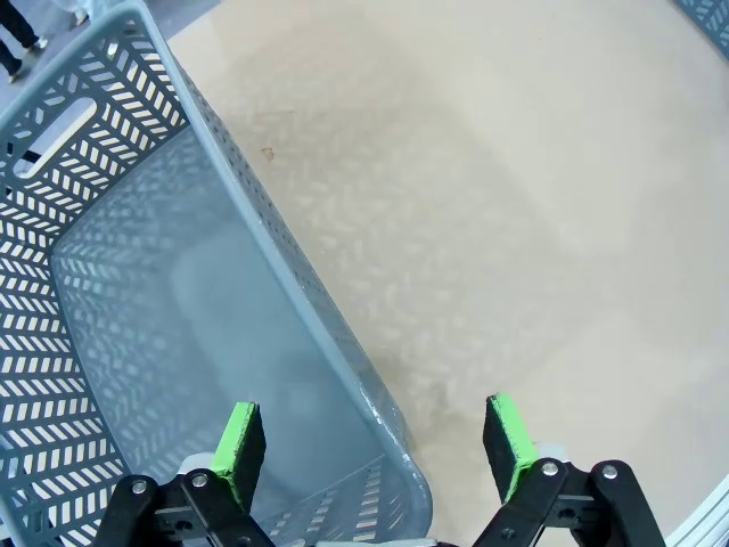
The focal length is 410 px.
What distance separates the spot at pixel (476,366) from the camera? 23.9 centimetres
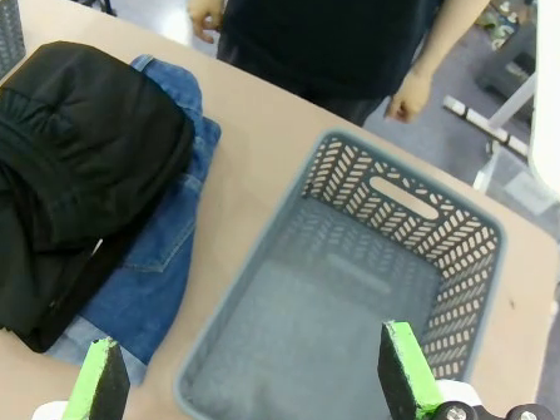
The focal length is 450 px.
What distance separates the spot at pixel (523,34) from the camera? 181.8 centimetres
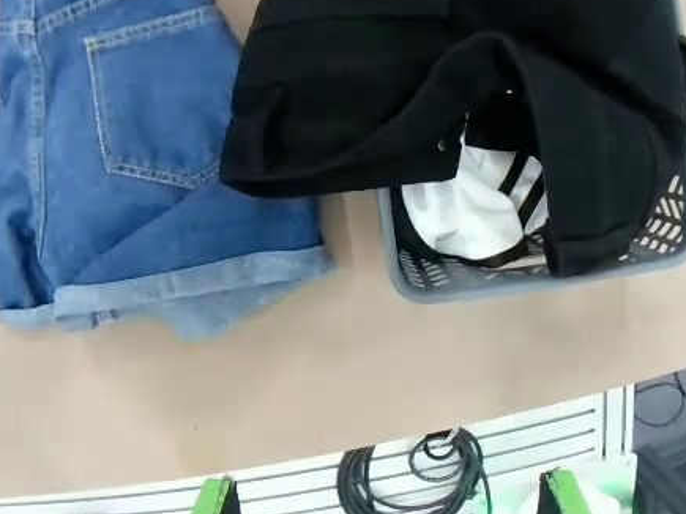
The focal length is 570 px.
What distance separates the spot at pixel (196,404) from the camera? 48.5 centimetres
